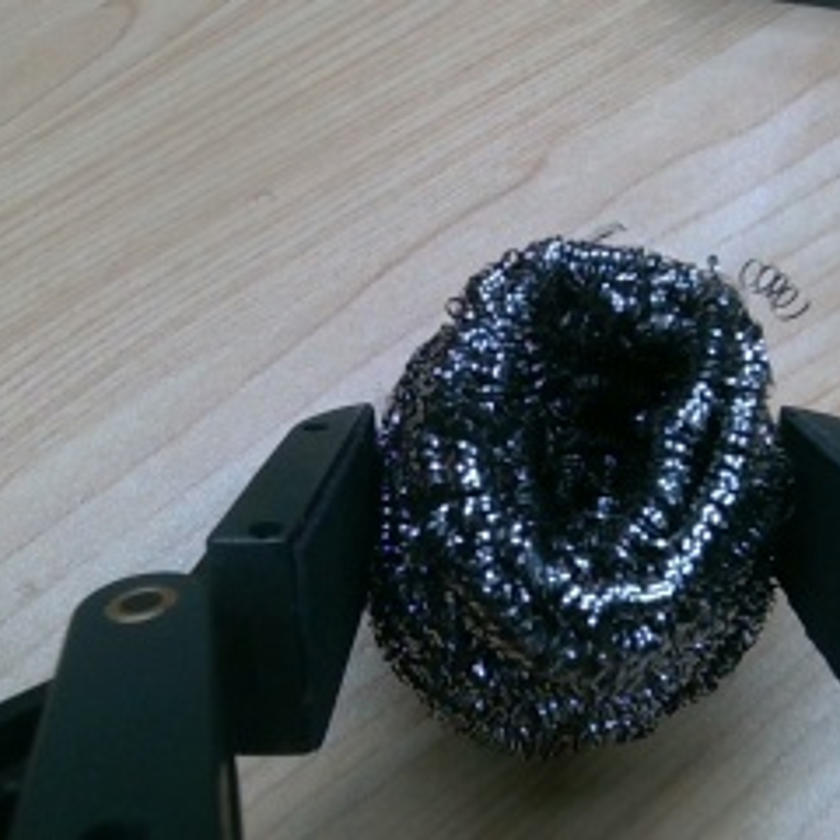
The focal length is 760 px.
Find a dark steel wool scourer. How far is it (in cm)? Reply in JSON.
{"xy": [502, 572], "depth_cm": 7.5}
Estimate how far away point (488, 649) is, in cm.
7.9
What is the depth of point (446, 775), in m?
0.114
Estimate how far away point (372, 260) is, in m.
0.146
